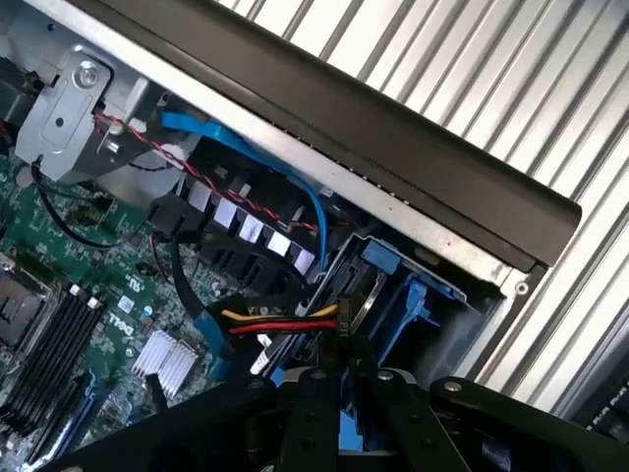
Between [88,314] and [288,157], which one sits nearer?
[288,157]

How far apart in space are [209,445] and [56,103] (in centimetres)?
27.7

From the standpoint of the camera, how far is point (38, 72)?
0.269m

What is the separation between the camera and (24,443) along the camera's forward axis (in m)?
0.353

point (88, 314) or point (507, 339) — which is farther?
point (88, 314)

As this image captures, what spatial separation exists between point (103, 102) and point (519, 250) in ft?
0.889

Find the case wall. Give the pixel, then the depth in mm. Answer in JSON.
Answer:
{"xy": [393, 138], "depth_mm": 164}

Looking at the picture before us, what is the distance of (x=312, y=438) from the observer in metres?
0.076

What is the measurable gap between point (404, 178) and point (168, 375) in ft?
0.908

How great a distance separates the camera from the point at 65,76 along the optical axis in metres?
0.266

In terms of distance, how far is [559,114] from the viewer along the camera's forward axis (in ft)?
1.048

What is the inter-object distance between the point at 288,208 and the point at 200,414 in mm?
158

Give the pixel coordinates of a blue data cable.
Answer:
(228, 137)

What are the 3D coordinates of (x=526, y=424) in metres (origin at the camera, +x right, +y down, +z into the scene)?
(0.048, 0.041, 0.086)

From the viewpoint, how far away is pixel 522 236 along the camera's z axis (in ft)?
0.511

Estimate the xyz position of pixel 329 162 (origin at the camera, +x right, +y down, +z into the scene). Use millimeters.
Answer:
(7, -34, 169)

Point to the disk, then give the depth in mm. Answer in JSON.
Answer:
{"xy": [329, 285], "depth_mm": 191}

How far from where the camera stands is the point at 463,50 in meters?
0.331

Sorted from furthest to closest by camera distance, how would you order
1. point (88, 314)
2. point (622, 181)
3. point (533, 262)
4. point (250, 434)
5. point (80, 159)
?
point (88, 314), point (622, 181), point (80, 159), point (533, 262), point (250, 434)

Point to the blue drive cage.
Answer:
[418, 315]

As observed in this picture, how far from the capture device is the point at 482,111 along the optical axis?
32.8cm
